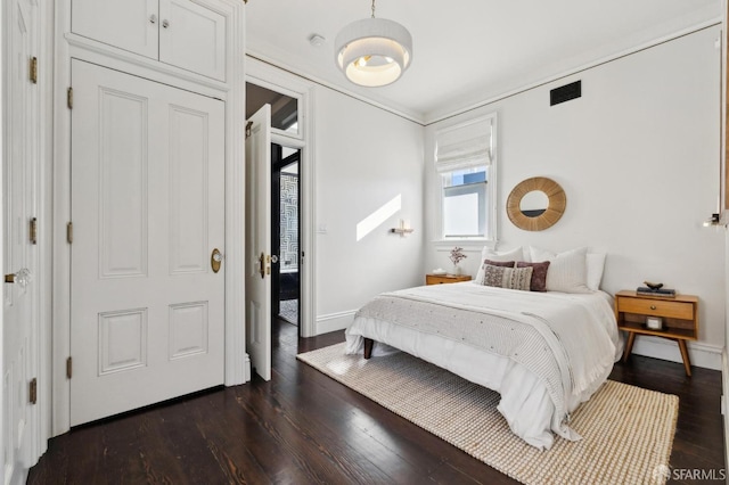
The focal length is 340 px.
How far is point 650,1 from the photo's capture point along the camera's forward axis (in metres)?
2.84

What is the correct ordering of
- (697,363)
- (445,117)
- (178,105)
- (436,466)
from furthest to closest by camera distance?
(445,117) > (697,363) > (178,105) > (436,466)

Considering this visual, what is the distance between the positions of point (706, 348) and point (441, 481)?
2.87m

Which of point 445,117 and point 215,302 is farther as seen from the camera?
point 445,117

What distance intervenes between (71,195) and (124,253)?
16.4 inches

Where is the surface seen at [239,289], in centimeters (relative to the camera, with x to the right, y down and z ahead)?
(-93, 35, 251)

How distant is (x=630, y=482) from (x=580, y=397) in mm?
614

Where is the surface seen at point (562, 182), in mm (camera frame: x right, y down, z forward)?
(2228, -674, 3787)

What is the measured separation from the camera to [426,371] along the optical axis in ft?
9.10

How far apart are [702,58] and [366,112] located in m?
3.32

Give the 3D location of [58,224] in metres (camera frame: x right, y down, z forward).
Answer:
(-1.69, -0.10, 1.86)

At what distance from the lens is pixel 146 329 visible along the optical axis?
214 centimetres

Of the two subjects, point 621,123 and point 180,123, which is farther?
point 621,123

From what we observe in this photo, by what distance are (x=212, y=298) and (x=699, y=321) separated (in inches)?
159

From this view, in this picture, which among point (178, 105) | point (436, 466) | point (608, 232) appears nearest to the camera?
point (436, 466)

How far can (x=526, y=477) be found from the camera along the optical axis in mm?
1536

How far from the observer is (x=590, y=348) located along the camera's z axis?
2.28 meters

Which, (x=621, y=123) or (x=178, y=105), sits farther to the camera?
(x=621, y=123)

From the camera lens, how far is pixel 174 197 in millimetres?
2250

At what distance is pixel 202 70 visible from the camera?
2361 mm

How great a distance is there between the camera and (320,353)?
10.6 feet

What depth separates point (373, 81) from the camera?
222 cm

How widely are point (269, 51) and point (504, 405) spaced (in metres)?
3.78
